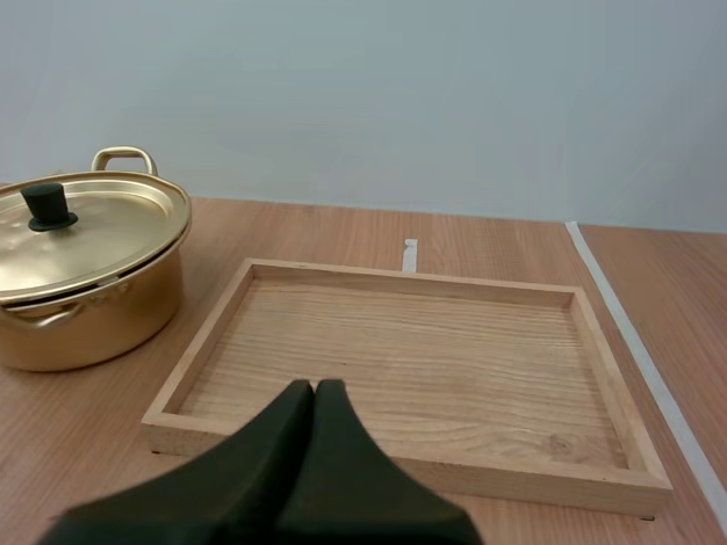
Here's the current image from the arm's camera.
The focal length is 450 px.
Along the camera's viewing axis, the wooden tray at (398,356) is 29.2 cm out.
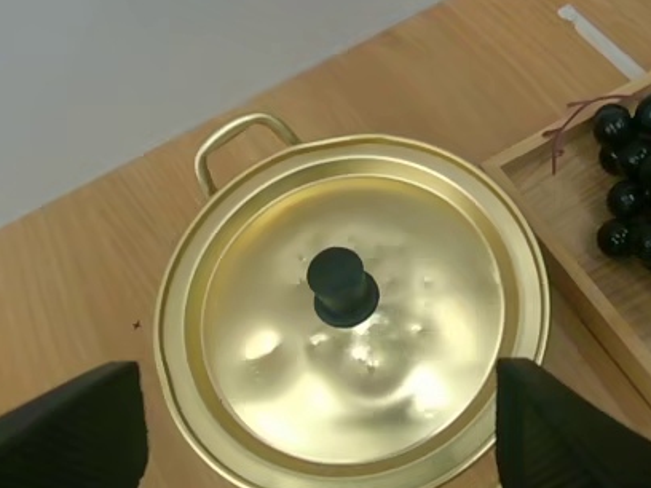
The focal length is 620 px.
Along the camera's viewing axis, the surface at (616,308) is 30.1 cm out.
